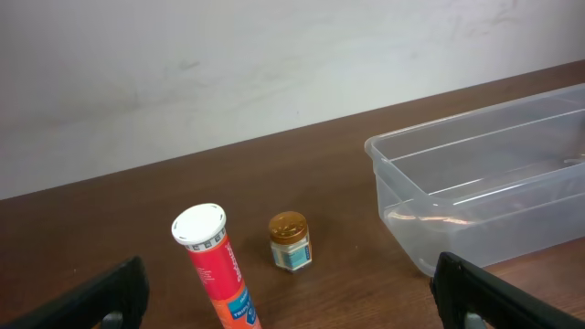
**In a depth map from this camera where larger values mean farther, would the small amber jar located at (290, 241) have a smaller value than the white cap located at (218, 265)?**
No.

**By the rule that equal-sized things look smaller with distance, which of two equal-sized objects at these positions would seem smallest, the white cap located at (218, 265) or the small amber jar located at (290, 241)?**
The small amber jar.

